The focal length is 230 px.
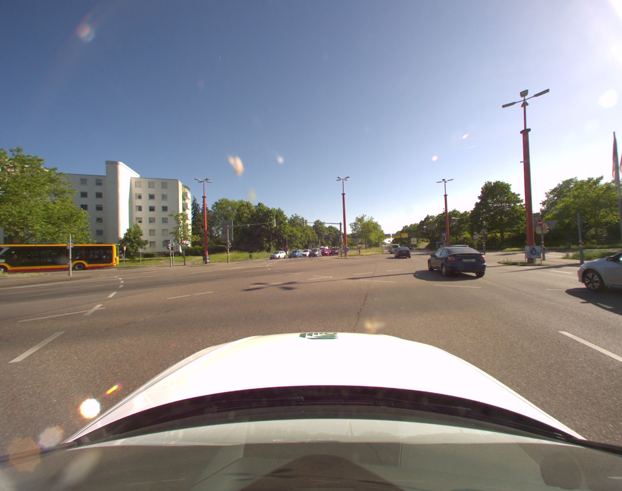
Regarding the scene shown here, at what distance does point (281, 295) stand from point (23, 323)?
5904 mm

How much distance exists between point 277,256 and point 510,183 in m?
47.8

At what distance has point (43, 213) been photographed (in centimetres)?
3184

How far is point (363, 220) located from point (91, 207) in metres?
67.4

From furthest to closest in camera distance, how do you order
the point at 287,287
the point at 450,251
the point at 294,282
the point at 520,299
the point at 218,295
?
the point at 450,251, the point at 294,282, the point at 287,287, the point at 218,295, the point at 520,299

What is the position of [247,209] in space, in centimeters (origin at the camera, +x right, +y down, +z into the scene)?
(-2186, -1085, 7465)

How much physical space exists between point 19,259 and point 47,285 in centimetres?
2162

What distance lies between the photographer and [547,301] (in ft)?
19.4

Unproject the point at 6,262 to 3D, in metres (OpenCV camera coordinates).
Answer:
(-33.44, 1.94, 25.22)

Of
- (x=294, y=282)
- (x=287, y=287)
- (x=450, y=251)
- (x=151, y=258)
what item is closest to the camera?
(x=287, y=287)

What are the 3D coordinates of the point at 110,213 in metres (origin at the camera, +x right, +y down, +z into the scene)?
(-42.62, -6.29, 48.52)

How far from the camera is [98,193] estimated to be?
169ft

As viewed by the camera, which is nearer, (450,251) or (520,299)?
(520,299)

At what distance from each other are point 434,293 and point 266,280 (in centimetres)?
700

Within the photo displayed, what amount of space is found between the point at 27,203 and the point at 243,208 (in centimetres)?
4556

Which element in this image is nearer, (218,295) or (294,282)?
(218,295)

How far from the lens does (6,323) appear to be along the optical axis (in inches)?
208

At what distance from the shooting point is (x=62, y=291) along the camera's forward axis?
33.7ft

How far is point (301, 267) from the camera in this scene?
1833 cm

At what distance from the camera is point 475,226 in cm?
4879

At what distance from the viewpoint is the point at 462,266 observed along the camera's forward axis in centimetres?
1004

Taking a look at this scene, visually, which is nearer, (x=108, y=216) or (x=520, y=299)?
(x=520, y=299)

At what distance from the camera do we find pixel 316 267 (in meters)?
17.3
